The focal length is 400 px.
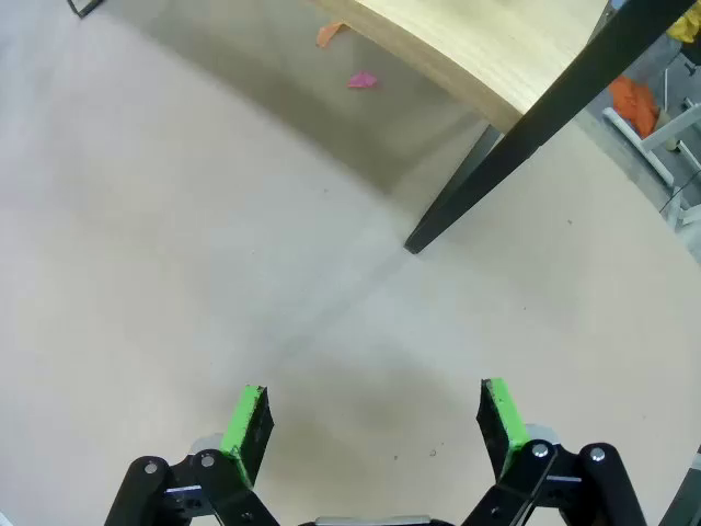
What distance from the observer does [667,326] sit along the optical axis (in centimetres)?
24.3

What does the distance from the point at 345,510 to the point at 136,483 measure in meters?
0.187

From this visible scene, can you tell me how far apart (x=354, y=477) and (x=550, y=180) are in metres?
0.249

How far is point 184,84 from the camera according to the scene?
28.2 centimetres

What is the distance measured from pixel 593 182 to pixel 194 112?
0.314m

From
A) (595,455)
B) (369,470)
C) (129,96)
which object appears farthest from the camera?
(129,96)

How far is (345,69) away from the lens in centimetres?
28.2

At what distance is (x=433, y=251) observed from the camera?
25.6 centimetres

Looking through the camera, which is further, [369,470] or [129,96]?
[129,96]

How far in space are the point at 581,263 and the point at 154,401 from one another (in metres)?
0.314

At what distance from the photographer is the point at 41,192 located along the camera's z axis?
0.889 ft

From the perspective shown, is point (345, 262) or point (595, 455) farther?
point (345, 262)

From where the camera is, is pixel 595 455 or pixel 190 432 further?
pixel 190 432

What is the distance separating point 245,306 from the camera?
9.95 inches

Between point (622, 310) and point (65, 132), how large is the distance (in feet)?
1.579

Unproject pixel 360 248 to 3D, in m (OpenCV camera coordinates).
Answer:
(0.012, -0.017, 0.257)

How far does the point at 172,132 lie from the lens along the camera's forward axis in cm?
27.4

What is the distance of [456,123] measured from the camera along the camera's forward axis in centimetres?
27.3

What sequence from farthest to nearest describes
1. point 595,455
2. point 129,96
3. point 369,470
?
point 129,96 → point 369,470 → point 595,455

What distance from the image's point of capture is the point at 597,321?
24.6 centimetres

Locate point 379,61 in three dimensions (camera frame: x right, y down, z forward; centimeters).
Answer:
(3.0, -16.7, 28.3)

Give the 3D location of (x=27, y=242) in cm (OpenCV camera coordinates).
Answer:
(-26.6, -2.7, 26.4)

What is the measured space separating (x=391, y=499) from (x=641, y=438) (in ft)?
0.662
